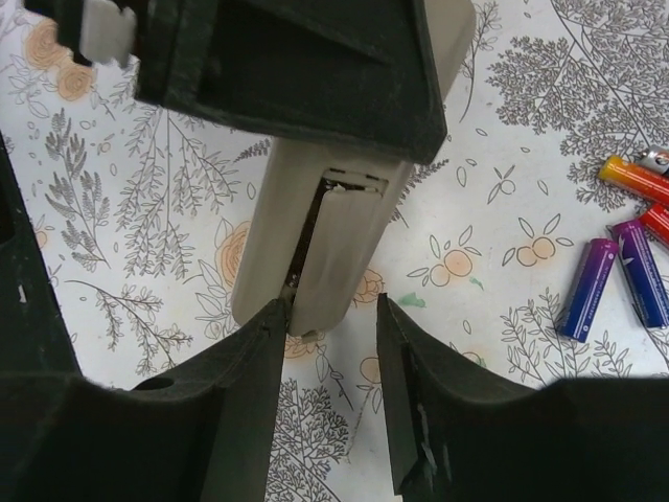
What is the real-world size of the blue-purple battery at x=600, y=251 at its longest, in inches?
1.7 inches
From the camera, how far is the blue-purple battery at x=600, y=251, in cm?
16.4 centimetres
